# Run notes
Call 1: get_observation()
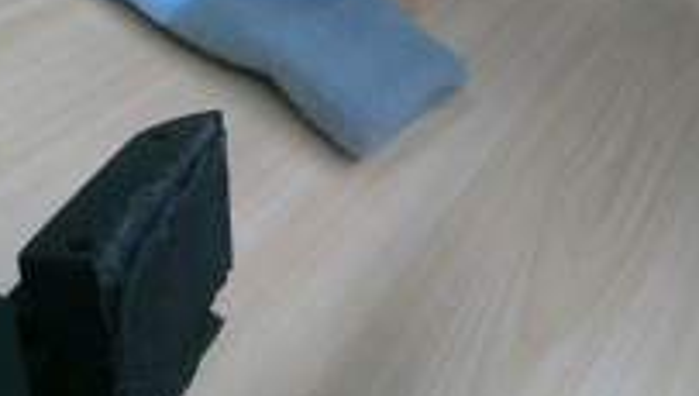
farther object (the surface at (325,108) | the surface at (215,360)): surface at (325,108)
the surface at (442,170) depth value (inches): 8
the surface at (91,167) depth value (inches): 7
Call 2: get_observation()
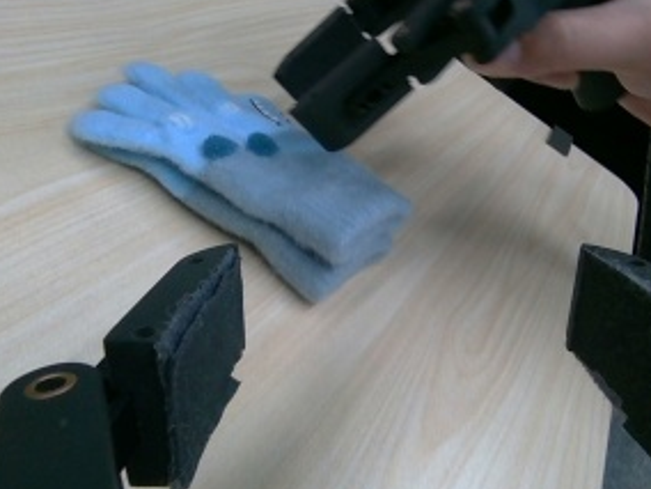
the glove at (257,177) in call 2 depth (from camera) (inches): 7
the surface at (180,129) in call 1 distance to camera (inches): 4
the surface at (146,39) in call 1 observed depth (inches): 8
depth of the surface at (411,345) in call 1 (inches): 7
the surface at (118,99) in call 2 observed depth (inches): 8
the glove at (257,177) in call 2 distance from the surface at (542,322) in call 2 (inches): 6
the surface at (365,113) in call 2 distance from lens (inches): 7
